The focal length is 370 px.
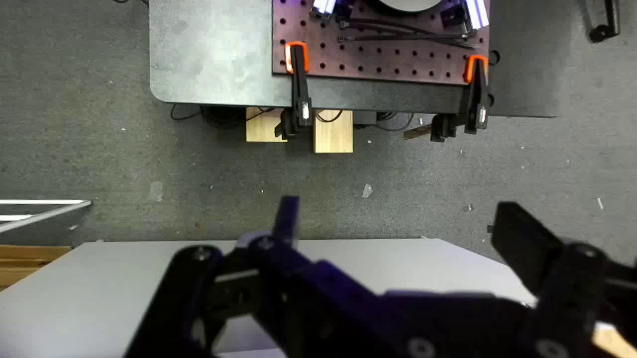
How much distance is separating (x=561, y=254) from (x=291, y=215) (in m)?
0.091

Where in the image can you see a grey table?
(209,59)

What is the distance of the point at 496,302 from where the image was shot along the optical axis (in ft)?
0.303

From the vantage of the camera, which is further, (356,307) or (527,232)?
(527,232)

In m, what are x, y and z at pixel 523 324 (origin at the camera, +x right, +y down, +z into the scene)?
(0.046, 0.033, 0.083)

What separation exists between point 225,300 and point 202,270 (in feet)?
0.053

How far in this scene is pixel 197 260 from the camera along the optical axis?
10.5 centimetres

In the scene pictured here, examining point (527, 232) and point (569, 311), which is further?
point (527, 232)

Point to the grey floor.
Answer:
[398, 214]

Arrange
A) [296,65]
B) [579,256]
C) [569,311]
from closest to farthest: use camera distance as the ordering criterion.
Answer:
[569,311] < [579,256] < [296,65]

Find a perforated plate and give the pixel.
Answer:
(388,60)

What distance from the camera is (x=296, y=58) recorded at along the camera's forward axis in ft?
1.703

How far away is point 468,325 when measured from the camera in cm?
8.6

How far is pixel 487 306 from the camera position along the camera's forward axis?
0.311ft

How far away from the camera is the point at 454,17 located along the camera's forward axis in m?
0.567

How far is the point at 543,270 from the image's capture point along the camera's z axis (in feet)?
0.408

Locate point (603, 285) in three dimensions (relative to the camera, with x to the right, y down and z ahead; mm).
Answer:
(73, 27, 94)

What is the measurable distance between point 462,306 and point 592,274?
38mm

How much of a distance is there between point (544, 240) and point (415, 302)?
0.197 ft

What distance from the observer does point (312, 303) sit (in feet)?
0.285
